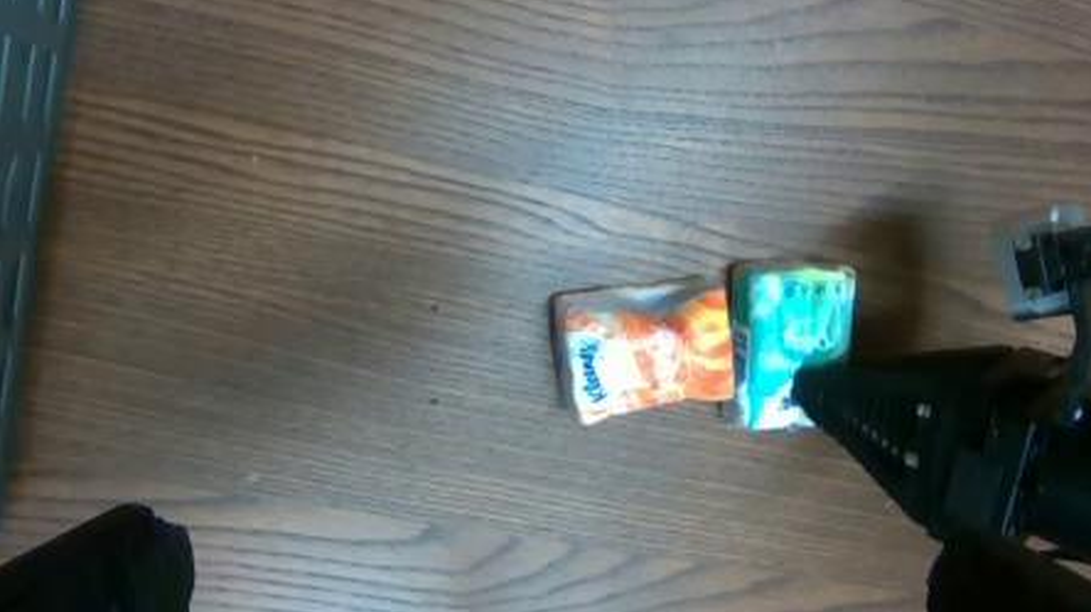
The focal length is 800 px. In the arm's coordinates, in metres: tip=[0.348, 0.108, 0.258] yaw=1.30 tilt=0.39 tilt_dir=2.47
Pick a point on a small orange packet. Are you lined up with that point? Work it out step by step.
Small orange packet: at (642, 342)
Where the gripper would land: (456, 288)
Error right in the picture ≈ 0.077 m
Error up in the picture ≈ -0.020 m
Picture right, in the arm's axes = (cos(yaw), sin(yaw)) = (cos(1.30), sin(1.30)) = (0.267, 0.964)
Picture up, in the arm's axes = (-sin(yaw), cos(yaw)) = (-0.964, 0.267)
Move = error right × picture right + error up × picture up = 0.077 × (0.267, 0.964) + (-0.020) × (-0.964, 0.267) = (0.040, 0.069) m
New position = tip + move = (0.348, 0.108) + (0.040, 0.069) = (0.388, 0.177) m
Length of the move = √(0.040² + 0.069²) = 0.080 m
Lined up (within 0.02 m)? 0.080 ≥ 0.02, so no
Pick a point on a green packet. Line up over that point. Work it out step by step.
Green packet: at (789, 298)
Where the gripper would land: (456, 288)
Error right in the picture ≈ 0.144 m
Error up in the picture ≈ -0.002 m
Picture right, in the arm's axes = (cos(yaw), sin(yaw)) = (cos(1.30), sin(1.30)) = (0.267, 0.964)
Picture up, in the arm's axes = (-sin(yaw), cos(yaw)) = (-0.964, 0.267)
Move = error right × picture right + error up × picture up = 0.144 × (0.267, 0.964) + (-0.002) × (-0.964, 0.267) = (0.040, 0.138) m
New position = tip + move = (0.348, 0.108) + (0.040, 0.138) = (0.388, 0.246) m
Length of the move = √(0.040² + 0.138²) = 0.144 m
Lined up before moving (within 0.02 m)? 0.144 ≥ 0.02, so no
